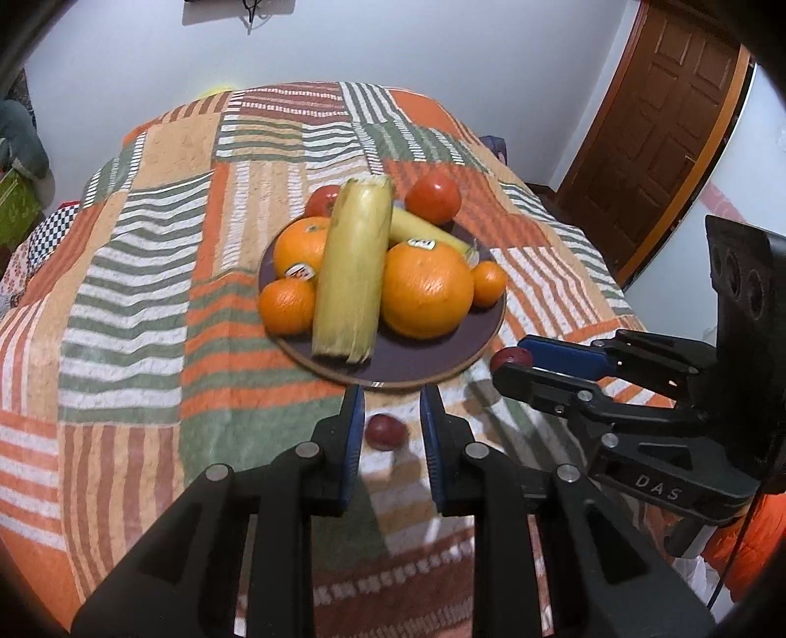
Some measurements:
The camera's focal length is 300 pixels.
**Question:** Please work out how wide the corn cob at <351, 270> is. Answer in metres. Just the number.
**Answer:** 0.036

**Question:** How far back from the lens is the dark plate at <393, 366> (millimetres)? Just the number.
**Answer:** 191

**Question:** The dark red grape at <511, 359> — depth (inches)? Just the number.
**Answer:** 5.8

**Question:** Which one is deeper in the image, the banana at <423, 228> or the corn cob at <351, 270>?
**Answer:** banana

